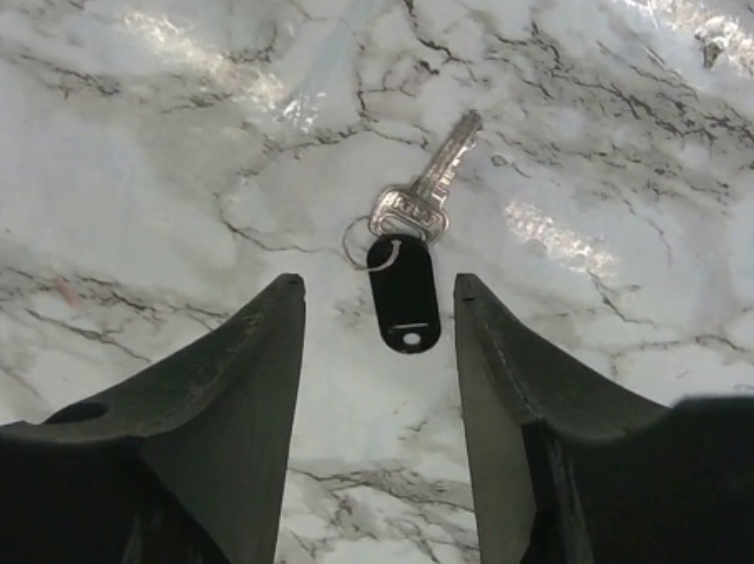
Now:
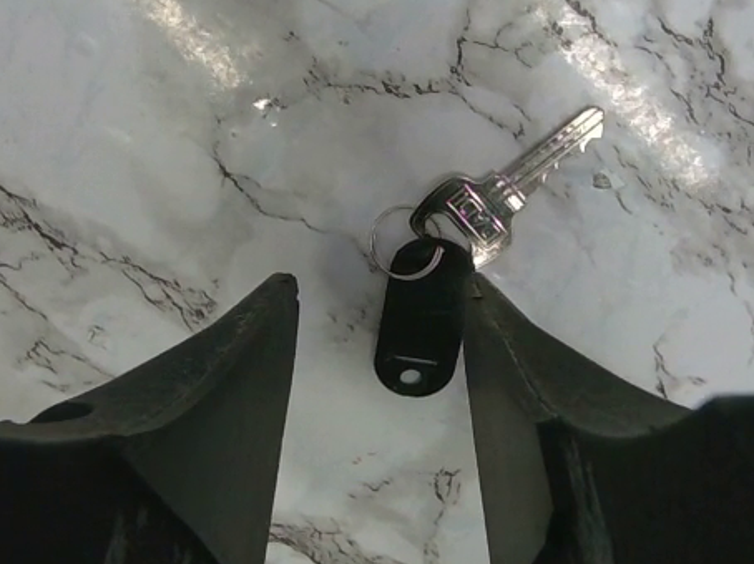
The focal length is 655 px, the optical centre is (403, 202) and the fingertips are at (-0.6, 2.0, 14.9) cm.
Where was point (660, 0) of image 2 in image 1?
[490, 22]
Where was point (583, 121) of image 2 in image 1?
[467, 122]
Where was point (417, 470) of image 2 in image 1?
[443, 407]
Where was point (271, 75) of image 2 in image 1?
[240, 155]
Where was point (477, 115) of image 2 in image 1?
[390, 140]
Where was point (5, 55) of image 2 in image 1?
[69, 192]
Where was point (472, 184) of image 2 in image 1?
[403, 189]
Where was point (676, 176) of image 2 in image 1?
[553, 141]
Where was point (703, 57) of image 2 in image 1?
[538, 50]
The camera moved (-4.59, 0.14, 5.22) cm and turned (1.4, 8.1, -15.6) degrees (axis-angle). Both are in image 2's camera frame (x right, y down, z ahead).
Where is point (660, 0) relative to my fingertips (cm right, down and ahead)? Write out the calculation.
Same point in image 1: (490, 22)
Lens distortion: small
Without the rotation = (490, 22) rotated by (-1.4, -8.1, 15.6) degrees = (440, 58)
Shift in x = 440 - 660 = -220 px
Pixels from centre = 440 - 403 = 37 px
Depth = (focal length × move right - pixels from centre × move ahead) / shift = (655 × (-4.59) - 37 × 5.22) / (-220) = (-3006.45 - 193.14) / (-220) = -3199.59 / (-220) = 14.5 cm
Right of the camera = (x - centre x) × depth / focal length = (660 - 403) × 14.5 / 655 = 5.7 cm
Down from the camera = (y - centre y) × depth / focal length = (0 - 202) × 14.5 / 655 = -4.5 cm
Offset = (right, down, depth) - fingertips = (5.7, -4.5, 14.5) - (-0.6, 2.0, 14.9) = (6.3, -6.5, -0.4) cm
If I closed now, would that point be between the fingertips? no
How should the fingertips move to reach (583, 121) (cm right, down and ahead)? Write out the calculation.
Same point in image 1: (467, 122)
Lens distortion: small
Without the rotation = (467, 122) rotated by (-1.4, -8.1, 15.6) degrees = (392, 146)
Shift in x = 392 - 583 = -191 px
Pixels from centre = 392 - 403 = -11 px
Depth = (focal length × move right - pixels from centre × move ahead) / shift = (655 × (-4.59) - (-11) × 5.22) / (-191) = (-3006.45 - (-57.42)) / (-191) = -2949.03 / (-191) = 15.4 cm
Right of the camera = (x - centre x) × depth / focal length = (583 - 403) × 15.4 / 655 = 4.2 cm
Down from the camera = (y - centre y) × depth / focal length = (121 - 202) × 15.4 / 655 = -1.9 cm
Offset = (right, down, depth) - fingertips = (4.2, -1.9, 15.4) - (-0.6, 2.0, 14.9) = (4.8, -3.9, 0.5) cm
If I closed now, would that point be between the fingertips? no
